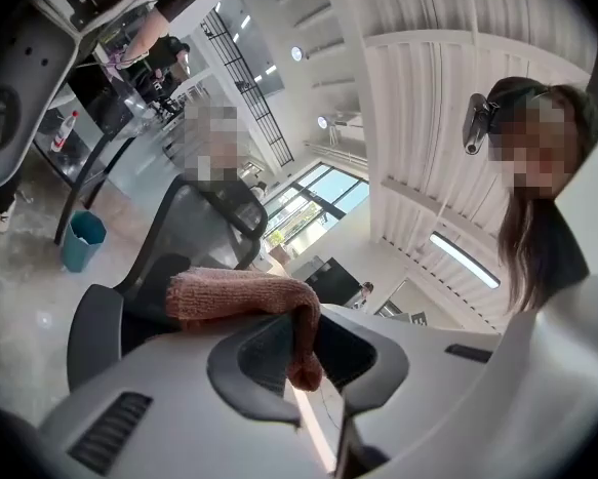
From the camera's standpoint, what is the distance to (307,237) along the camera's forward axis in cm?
512.5

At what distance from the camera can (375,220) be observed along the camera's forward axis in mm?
3107

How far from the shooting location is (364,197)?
196.97 inches

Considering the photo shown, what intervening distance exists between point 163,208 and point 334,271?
4.185 feet

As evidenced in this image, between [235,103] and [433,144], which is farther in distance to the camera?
[235,103]

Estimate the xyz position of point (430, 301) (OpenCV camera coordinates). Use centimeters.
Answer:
(297.4, 145.5, 278.8)

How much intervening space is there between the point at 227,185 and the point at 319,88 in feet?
24.349

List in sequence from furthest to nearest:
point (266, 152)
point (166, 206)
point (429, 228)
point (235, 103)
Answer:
point (266, 152), point (235, 103), point (429, 228), point (166, 206)

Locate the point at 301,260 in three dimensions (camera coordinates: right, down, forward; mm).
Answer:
(58, 597, 4458)

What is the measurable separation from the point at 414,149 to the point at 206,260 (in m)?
2.430

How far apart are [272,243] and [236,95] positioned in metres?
5.573

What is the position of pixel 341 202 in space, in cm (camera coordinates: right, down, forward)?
(150.2, -131.3, 529.9)

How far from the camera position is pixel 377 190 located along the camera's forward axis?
239.0cm

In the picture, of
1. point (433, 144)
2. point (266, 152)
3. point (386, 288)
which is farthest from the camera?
point (266, 152)

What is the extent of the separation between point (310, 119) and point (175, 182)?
24.680 feet

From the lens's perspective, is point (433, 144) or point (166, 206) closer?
point (166, 206)

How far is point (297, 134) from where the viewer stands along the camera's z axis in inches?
243.90

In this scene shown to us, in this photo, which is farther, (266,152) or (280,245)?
(266,152)

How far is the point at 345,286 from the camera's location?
124.5 centimetres

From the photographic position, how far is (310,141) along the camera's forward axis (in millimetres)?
6620

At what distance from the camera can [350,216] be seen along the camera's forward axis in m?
4.526

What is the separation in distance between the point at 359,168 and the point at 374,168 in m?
3.504

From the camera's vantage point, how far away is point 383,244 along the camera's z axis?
12.116ft
